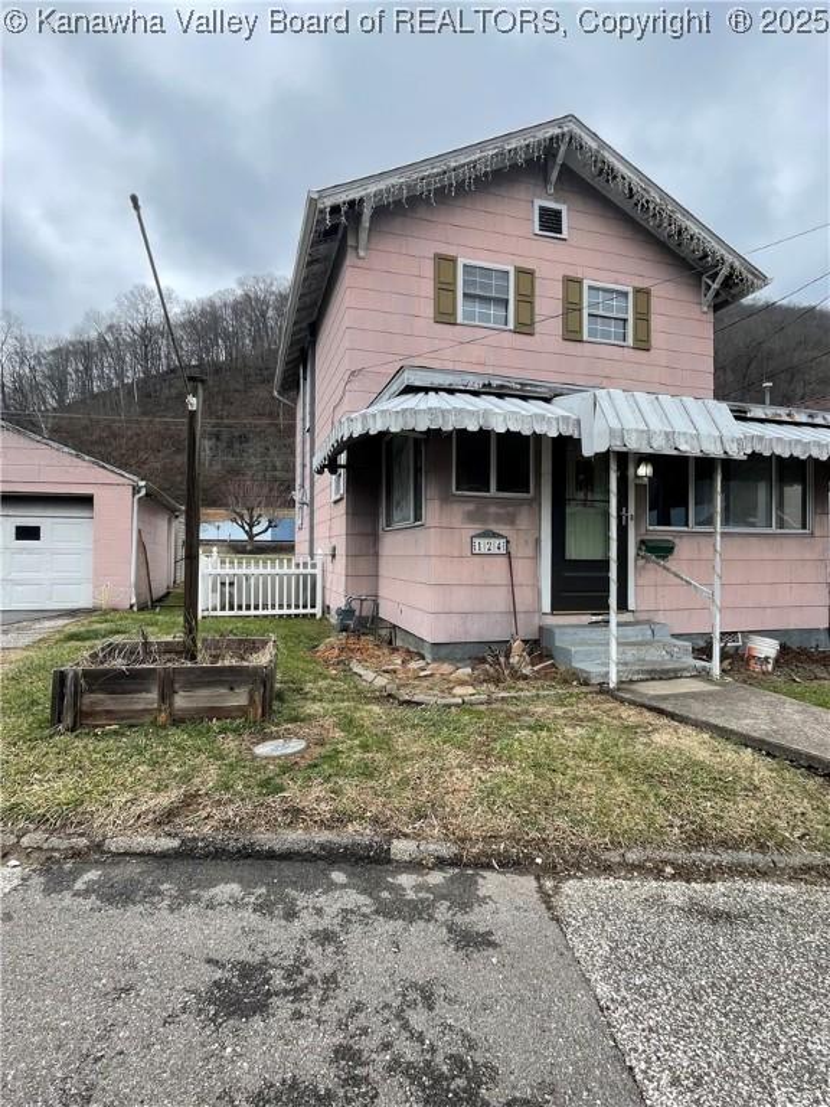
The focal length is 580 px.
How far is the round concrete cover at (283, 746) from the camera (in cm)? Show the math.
Opposite edges: (252, 751), (306, 744)
Physical size ≈ 38.0 cm
Size in the image = √((306 - 252)² + (751 - 744)²) = 54 px
Depth = focal length × physical size / size in the image = 580 × 38.0 / 54 = 408.1 cm
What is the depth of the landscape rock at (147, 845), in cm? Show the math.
Opposite edges: (102, 845), (182, 845)
Physical size ≈ 39.0 cm
Size in the image = 182 - 102 = 80 px
Depth = focal length × physical size / size in the image = 580 × 39.0 / 80 = 282.8 cm
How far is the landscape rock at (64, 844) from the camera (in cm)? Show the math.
Opposite edges: (45, 843), (90, 845)
Physical size ≈ 21.7 cm
Size in the image = √((90 - 45)² + (845 - 843)²) = 45 px
Depth = focal length × physical size / size in the image = 580 × 21.7 / 45 = 279.7 cm
